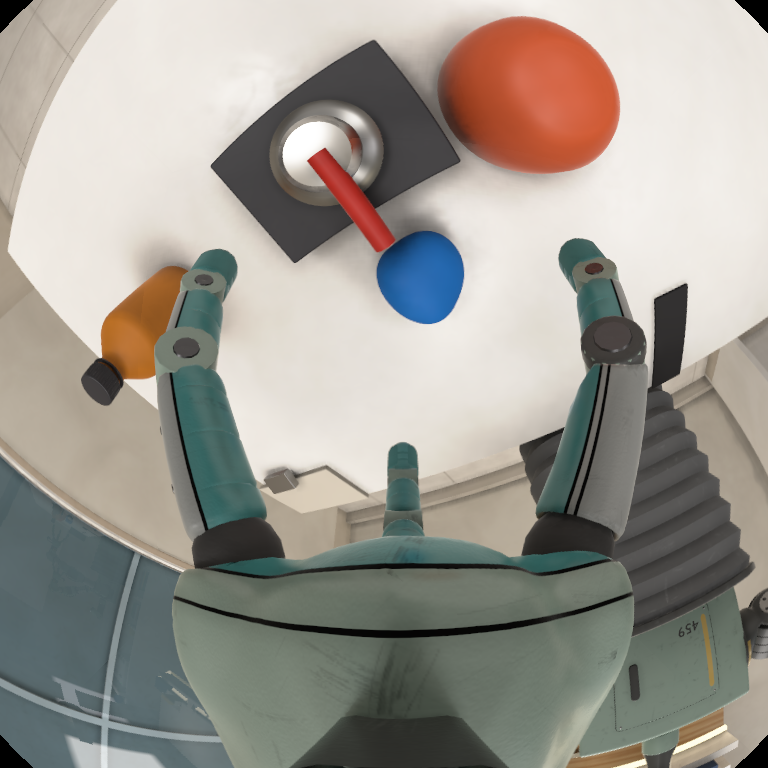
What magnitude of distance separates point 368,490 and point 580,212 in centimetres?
52.7

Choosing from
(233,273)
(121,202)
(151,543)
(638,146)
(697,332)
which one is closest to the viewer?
(233,273)

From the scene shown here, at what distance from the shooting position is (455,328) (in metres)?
0.311

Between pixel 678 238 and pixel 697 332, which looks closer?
pixel 678 238

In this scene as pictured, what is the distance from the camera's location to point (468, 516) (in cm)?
188.6

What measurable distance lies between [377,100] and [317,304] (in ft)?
0.638

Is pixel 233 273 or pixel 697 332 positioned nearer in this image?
pixel 233 273

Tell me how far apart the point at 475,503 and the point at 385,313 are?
1932 millimetres

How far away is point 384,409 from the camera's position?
39.7 centimetres

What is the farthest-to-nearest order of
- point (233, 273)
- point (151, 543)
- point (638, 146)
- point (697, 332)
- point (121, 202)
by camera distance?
1. point (151, 543)
2. point (697, 332)
3. point (121, 202)
4. point (638, 146)
5. point (233, 273)

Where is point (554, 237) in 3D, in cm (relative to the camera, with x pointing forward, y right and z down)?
(23.6, 15.6, -13.4)

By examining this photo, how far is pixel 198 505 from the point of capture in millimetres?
48

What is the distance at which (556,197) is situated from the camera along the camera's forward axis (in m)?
0.210

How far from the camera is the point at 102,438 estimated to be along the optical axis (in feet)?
3.128

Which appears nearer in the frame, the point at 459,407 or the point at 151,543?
the point at 459,407

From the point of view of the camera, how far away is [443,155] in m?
0.171

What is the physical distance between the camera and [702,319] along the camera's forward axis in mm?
268

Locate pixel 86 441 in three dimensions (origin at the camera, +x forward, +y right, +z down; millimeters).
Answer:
(878, -1248, 241)

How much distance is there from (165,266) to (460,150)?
0.303m

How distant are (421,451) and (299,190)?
1.251 feet

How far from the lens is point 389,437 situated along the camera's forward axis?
0.437 m

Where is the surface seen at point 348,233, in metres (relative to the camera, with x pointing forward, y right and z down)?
(0.247, -0.030, -0.129)

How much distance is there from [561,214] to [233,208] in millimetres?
292
